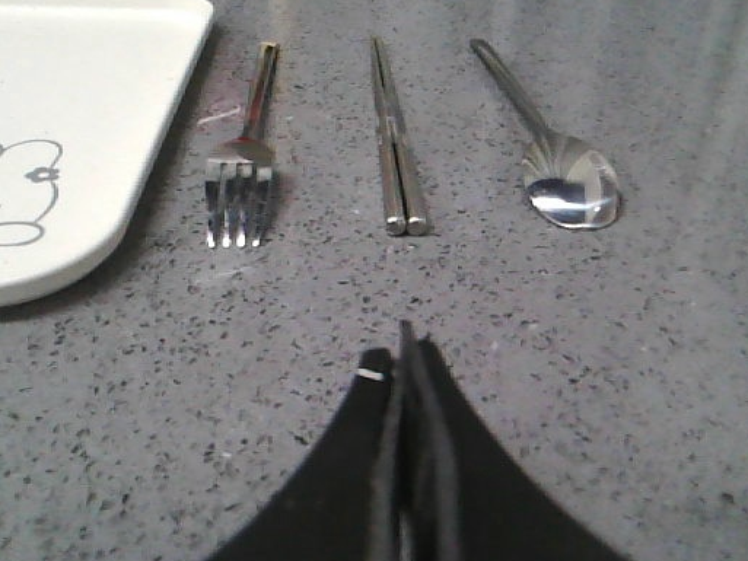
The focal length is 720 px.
Query: What's the straight-line gap from fingertip to the silver four-tined fork near (245, 156)?
[a] 16.0cm [b] 27.4cm
Result: [a] 16.0cm
Query: Does the shiny metal spoon near (548, 140) lie on the left-hand or right-hand side of the gripper?
[a] left [b] right
Result: [b] right
Query: how far do I still have to push forward to be even with the shiny metal spoon near (548, 140)
[a] 12.6cm [b] 18.4cm
Result: [b] 18.4cm
